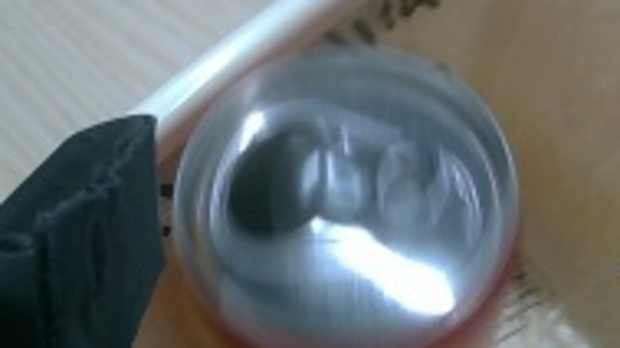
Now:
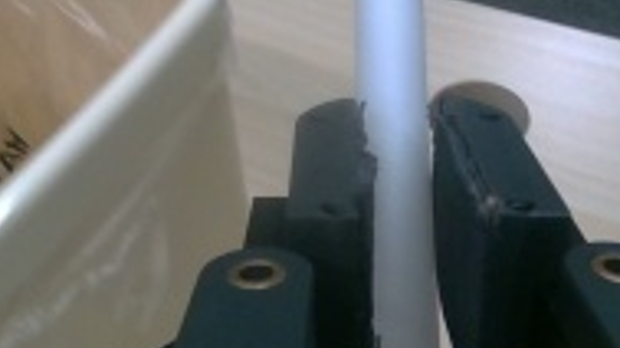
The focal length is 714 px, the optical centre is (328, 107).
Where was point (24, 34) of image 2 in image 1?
[612, 93]
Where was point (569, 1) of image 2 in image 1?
out of view
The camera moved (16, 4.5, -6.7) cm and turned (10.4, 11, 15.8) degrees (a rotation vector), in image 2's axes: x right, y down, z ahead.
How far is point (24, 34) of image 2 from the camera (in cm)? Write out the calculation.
Same point in image 1: (612, 93)
Lens distortion: small
With the camera's turn undone = (612, 93) rotated by (-10.4, -11, -15.8) degrees = (469, 164)
Parallax in x = 469 - 24 = 445 px
Pixels from centre = 469 - 328 = 141 px
Depth = (focal length * move right - pixels from centre * move ahead) / parallax = (714 * 16 - 141 * (-6.7)) / 445 = (11424 - (-944.7)) / 445 = 12368.7 / 445 = 27.8 cm
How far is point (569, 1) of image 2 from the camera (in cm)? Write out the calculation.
Same point in image 1: out of view, so can't triangulate
Depth by eye ≈ 142.7 cm
